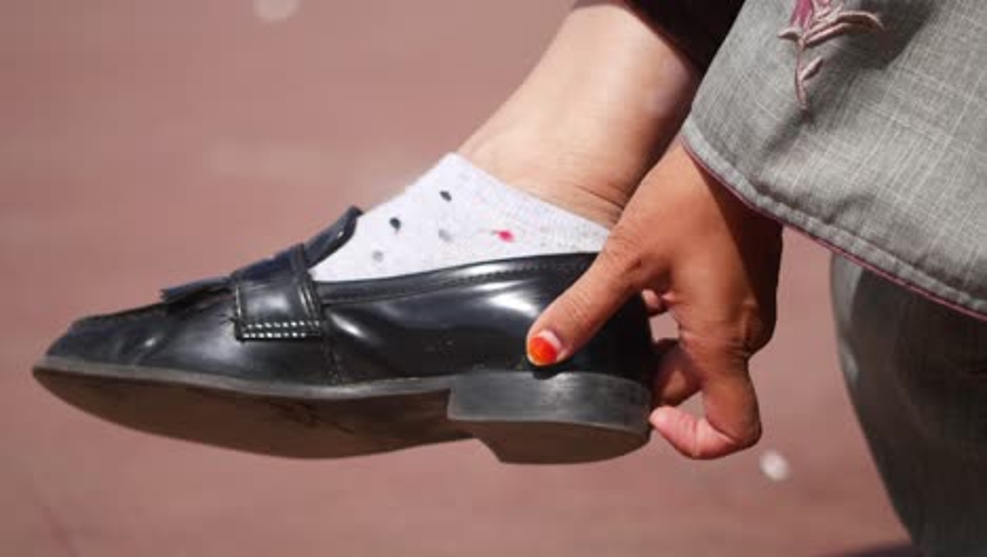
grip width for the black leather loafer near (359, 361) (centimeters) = 10.3
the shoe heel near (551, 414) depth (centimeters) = 81.8
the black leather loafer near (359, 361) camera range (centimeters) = 86.5
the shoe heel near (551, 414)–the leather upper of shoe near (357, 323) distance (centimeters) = 10.1
